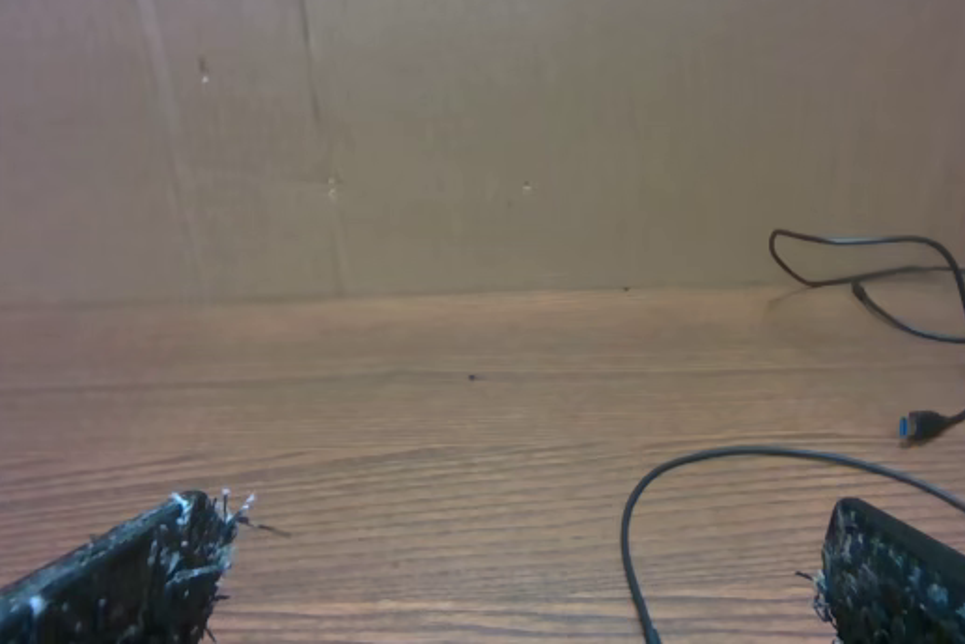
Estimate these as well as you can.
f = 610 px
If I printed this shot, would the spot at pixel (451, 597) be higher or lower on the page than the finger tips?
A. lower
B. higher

A

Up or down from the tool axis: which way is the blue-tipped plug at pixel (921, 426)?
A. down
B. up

A

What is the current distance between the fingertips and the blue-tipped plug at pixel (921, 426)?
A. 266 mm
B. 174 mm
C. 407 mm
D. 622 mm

C

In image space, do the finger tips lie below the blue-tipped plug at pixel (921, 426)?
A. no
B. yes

B

